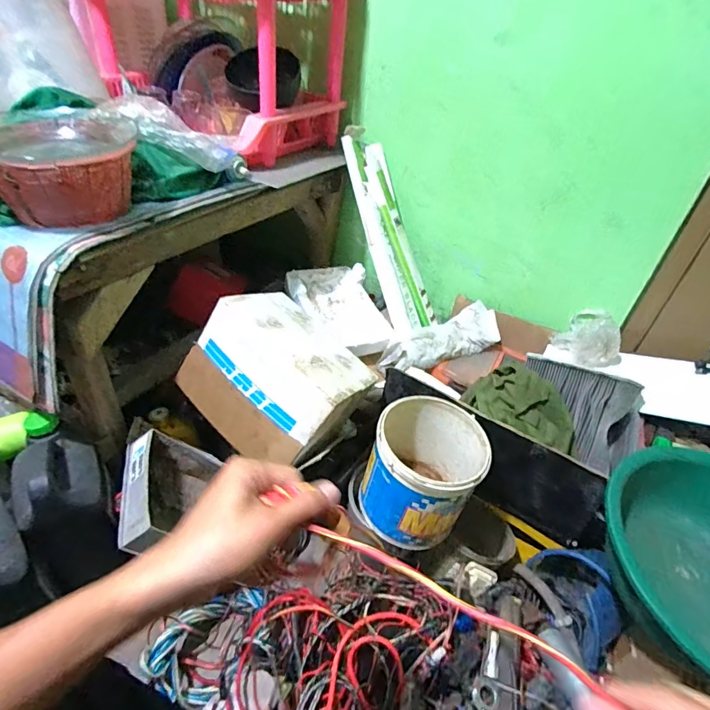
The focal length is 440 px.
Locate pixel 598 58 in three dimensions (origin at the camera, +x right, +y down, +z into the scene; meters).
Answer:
(0.420, -0.512, 0.752)

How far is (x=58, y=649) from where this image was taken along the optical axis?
9.86 inches

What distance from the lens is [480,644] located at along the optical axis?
66.8cm

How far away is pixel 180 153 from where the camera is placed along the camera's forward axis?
2.244 ft

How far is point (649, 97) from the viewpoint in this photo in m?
0.739

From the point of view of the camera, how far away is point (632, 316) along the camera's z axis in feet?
3.029

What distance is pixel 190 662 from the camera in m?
0.709

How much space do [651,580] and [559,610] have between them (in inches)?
5.98

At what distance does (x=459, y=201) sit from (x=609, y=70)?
0.332m

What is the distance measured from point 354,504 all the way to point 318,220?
0.648 metres

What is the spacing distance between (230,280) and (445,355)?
1.888 feet

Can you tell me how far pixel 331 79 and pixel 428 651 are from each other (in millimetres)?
1056

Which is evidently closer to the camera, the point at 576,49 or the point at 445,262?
the point at 576,49

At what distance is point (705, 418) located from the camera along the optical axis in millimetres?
789

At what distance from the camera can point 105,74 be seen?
911 mm

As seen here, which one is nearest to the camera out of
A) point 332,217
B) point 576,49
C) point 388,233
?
point 576,49

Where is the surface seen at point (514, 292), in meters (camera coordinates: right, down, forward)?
(0.369, -0.145, 1.009)

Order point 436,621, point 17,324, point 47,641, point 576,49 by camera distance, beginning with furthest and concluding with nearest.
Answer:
point 576,49, point 436,621, point 17,324, point 47,641

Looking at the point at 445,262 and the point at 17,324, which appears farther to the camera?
the point at 445,262

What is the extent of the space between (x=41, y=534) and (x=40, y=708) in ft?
1.393

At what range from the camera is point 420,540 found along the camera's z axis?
73.0cm

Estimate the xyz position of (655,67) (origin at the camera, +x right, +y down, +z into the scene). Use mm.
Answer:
(494, -473, 718)

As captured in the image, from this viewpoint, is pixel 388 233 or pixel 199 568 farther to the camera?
pixel 388 233
